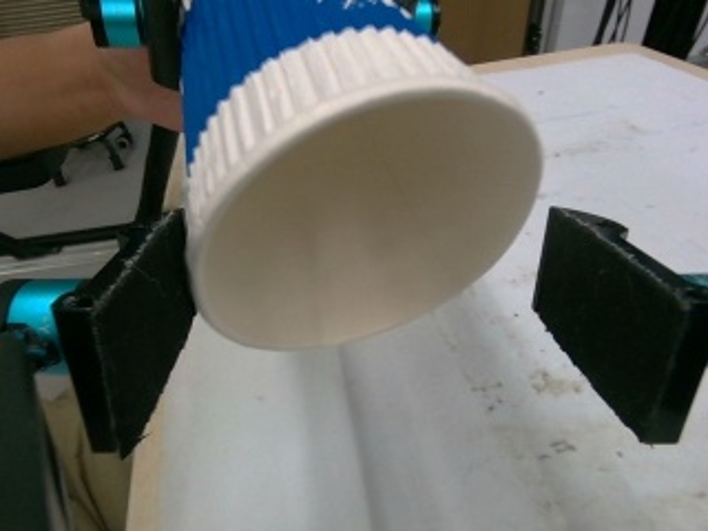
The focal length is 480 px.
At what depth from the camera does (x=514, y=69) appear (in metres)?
0.544

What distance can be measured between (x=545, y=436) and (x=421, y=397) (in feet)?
0.172

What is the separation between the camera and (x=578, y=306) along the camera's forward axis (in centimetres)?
9.8

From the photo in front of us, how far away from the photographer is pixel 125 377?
73 mm

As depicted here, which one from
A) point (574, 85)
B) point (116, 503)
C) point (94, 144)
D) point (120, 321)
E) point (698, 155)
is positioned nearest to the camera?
point (120, 321)

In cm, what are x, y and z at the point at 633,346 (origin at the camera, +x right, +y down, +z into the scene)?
(4.7, 1.3, 8.3)

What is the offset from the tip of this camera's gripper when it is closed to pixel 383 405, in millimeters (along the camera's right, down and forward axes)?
(11, 56, 103)

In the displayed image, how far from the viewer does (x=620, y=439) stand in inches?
7.84

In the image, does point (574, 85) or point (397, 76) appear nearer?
point (397, 76)

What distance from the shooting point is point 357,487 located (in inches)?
7.38

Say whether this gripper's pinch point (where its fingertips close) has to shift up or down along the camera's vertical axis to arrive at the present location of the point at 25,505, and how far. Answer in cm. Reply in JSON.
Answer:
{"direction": "down", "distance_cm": 1.7}

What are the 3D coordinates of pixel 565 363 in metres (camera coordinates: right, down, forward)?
(0.098, 0.046, 0.229)

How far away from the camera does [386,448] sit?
20.0 cm

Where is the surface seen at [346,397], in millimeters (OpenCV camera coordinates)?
(-4, 60, 220)

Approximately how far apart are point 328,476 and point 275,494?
2.2cm

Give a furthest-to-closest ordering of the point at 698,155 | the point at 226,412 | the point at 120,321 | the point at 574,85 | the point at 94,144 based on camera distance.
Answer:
the point at 94,144 → the point at 574,85 → the point at 698,155 → the point at 226,412 → the point at 120,321

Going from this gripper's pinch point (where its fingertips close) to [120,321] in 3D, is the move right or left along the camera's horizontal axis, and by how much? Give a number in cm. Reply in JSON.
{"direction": "left", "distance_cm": 3.8}

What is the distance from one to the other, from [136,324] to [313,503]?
0.449 feet

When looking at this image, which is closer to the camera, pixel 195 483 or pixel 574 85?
pixel 195 483

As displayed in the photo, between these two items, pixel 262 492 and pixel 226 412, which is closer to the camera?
pixel 262 492

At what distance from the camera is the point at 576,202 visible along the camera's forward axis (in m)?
0.334

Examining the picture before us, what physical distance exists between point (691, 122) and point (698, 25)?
107.1cm

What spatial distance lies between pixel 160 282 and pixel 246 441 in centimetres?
14.2

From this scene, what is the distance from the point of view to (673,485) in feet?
0.604

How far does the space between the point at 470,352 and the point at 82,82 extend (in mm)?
270

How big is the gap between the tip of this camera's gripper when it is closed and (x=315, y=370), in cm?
13.0

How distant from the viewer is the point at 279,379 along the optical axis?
230mm
